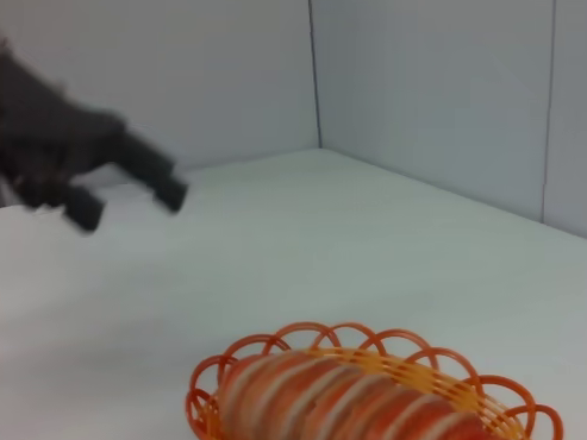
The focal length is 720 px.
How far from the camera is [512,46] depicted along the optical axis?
637 mm

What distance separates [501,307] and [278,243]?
226 mm

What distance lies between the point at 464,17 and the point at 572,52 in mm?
136

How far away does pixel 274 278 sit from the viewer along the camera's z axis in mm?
572

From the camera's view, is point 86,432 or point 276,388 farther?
point 86,432

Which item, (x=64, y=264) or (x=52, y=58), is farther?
(x=52, y=58)

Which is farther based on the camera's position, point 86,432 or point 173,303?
point 173,303

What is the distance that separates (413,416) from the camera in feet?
0.961

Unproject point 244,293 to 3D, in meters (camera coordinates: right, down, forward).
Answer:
(-0.037, 0.056, 0.553)

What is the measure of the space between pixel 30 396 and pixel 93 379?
1.43 inches

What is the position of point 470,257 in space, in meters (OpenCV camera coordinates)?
(0.144, 0.030, 0.578)

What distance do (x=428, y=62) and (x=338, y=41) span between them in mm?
184

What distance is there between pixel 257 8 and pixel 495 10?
1.159ft

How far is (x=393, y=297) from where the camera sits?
519 mm

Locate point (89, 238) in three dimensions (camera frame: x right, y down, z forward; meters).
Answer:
(-0.196, 0.018, 0.708)

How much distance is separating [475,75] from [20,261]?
0.454 meters

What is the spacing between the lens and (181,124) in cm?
90.5

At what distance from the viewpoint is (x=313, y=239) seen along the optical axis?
65.0 cm

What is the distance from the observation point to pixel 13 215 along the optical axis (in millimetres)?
803

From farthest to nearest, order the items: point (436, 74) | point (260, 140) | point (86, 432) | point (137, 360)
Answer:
point (260, 140)
point (436, 74)
point (137, 360)
point (86, 432)

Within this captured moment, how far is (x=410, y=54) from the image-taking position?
0.775 meters

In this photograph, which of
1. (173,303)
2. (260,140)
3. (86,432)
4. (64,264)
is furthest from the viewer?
(260,140)

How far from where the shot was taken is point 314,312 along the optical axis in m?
0.510
